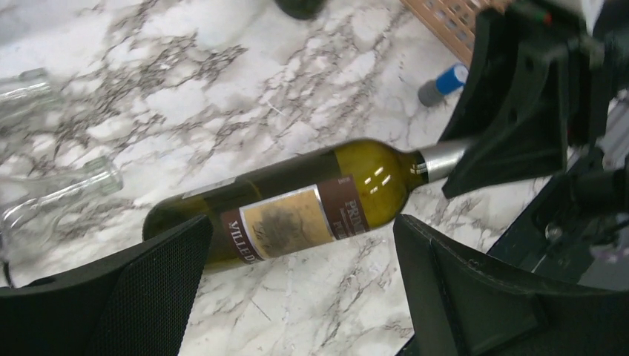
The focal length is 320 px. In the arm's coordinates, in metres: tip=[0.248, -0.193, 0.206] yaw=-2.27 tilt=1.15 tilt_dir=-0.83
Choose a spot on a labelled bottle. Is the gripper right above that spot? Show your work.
Labelled bottle: at (304, 203)
Going straight down, the gripper lands at: (274, 237)
Error right in the image ≈ 0.018 m
Error up in the image ≈ 0.023 m
Image right, in the arm's axes = (cos(yaw), sin(yaw)) = (cos(-2.27), sin(-2.27)) = (-0.644, -0.765)
Image up, in the arm's axes = (-sin(yaw), cos(yaw)) = (0.765, -0.644)
Move = error right · image right + error up · image up = 0.018 · (-0.644, -0.765) + 0.023 · (0.765, -0.644) = (0.006, -0.029) m
New position = tip + move = (0.248, -0.193) + (0.006, -0.029) = (0.254, -0.222) m
Distance to move = √(0.006² + (-0.029)²) = 0.030 m
Lined up (within 0.02 m)? 0.030 ≥ 0.02, so no
